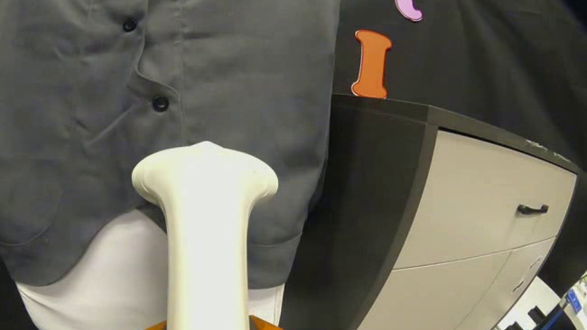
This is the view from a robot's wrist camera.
The direct distance between the white garment at 103,299 and the cream garment steamer at 207,254 works out to 26.2 cm.
Measured in 3D, the distance from point 191,234 to the grey button-up shirt at 148,92 is 19.2 cm.
The camera is separated from the grey button-up shirt at 148,92 by 24.7 cm.
The distance between the lens and the white garment at 103,299 is 25.5 cm.
The camera sees the cream garment steamer at 207,254 at a depth of 11.7 cm.
The distance between the lens and point 79,282 is 24.6 cm.
The z-distance from the camera to point 191,234 is 12.2 cm.
Between point 117,217 and point 390,45, the more distant from the lens is point 390,45.
